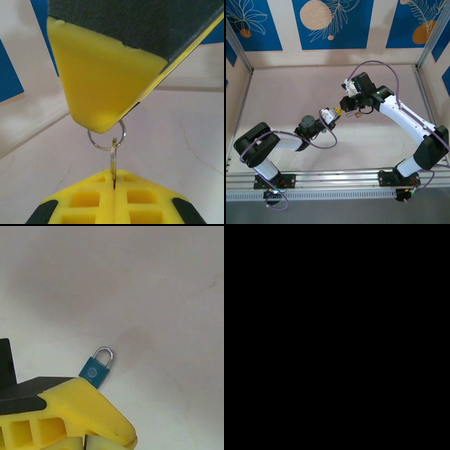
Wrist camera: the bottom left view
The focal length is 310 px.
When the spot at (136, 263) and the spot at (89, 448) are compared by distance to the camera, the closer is the spot at (89, 448).
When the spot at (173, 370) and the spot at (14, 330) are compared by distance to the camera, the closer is the spot at (173, 370).
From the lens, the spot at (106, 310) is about 0.327 meters away.
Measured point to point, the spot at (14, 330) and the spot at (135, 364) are 0.157 meters apart.
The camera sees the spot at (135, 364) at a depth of 0.309 meters.
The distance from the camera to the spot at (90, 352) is 0.328 meters.
